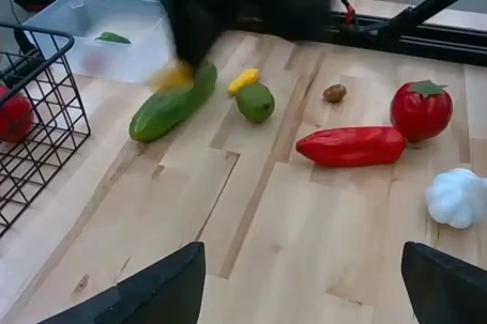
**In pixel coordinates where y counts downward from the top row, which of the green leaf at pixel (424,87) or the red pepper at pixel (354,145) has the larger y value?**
the red pepper

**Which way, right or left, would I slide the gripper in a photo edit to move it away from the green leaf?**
left

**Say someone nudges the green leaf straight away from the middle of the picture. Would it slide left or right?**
right

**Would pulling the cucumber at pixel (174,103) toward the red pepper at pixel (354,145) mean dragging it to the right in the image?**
yes

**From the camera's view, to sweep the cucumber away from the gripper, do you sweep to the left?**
yes

